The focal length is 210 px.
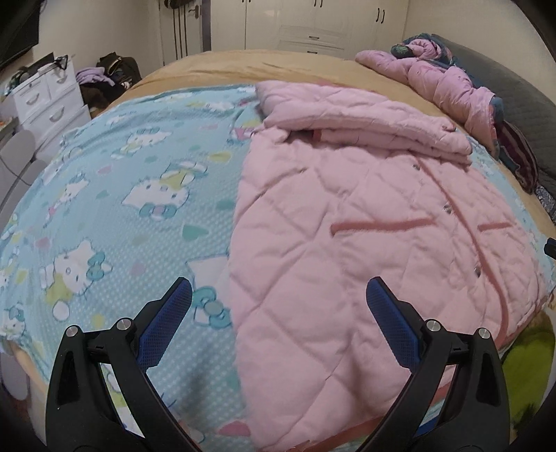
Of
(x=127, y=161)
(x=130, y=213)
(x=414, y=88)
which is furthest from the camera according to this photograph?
(x=414, y=88)

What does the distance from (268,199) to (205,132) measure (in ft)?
0.748

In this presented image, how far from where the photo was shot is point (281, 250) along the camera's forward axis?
0.168m

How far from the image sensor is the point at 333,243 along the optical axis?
0.176 metres

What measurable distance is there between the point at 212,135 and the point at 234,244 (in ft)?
0.786

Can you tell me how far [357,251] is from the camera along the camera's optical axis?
0.563 ft

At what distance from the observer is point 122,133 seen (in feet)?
1.092

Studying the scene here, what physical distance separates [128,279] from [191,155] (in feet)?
0.658

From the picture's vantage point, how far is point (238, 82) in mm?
560

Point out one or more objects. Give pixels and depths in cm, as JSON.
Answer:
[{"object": "pink quilted jacket", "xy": [365, 243], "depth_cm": 17.7}, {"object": "blue cartoon-print sheet", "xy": [115, 194], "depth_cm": 23.3}]

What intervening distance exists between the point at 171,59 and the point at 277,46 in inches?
61.39

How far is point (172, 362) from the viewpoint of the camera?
0.127 meters

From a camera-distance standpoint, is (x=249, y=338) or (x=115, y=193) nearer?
(x=249, y=338)

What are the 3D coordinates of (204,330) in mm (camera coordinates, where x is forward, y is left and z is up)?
(148, 59, -87)

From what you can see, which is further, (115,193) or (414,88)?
(414,88)

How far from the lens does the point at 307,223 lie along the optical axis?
7.35 inches

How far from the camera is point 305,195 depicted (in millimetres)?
210

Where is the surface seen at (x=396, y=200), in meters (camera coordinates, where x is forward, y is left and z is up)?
(0.224, -0.139, 0.025)
